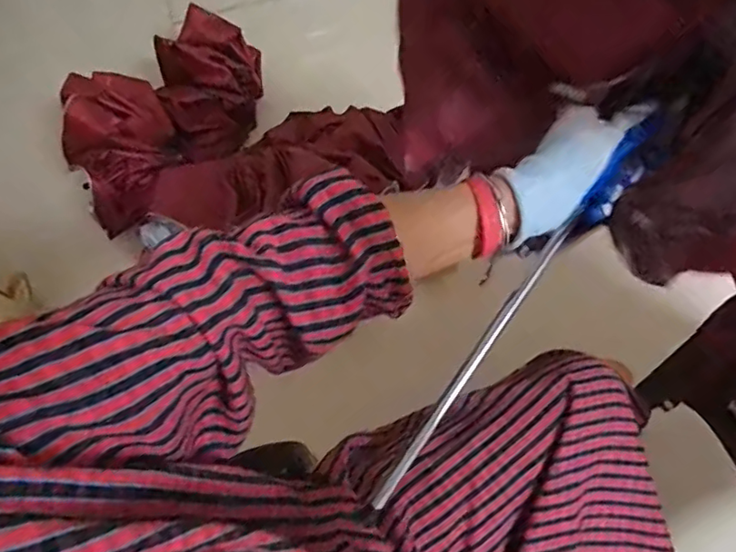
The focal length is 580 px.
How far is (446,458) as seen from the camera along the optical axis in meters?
0.51

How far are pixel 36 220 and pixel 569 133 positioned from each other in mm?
1210

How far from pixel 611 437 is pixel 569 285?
671 mm

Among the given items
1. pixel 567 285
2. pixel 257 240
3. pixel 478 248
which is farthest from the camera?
pixel 567 285

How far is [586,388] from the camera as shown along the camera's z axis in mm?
520

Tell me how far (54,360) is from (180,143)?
1.10 meters

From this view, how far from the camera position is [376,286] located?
365mm

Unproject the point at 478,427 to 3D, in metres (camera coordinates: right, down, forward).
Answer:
(0.099, 0.135, 0.518)

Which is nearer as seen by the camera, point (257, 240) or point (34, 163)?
point (257, 240)

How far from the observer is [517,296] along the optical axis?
409 mm

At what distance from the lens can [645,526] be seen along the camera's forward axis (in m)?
0.53

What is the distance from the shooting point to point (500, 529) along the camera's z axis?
0.50 m

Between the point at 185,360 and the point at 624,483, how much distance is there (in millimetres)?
431

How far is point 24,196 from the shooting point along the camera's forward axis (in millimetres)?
1221

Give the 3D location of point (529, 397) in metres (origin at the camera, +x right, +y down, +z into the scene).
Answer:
(0.146, 0.110, 0.523)

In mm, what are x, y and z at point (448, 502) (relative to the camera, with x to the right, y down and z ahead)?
(69, 195, 497)

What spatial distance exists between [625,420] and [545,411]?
0.08m

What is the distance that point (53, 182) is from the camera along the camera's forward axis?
1.22 m

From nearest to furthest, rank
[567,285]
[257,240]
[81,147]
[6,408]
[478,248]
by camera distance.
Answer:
1. [6,408]
2. [257,240]
3. [478,248]
4. [81,147]
5. [567,285]

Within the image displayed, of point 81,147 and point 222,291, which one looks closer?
point 222,291

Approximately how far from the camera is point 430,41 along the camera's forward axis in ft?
1.59

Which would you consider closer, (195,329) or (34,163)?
(195,329)

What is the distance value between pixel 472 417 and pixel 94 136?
0.86 m
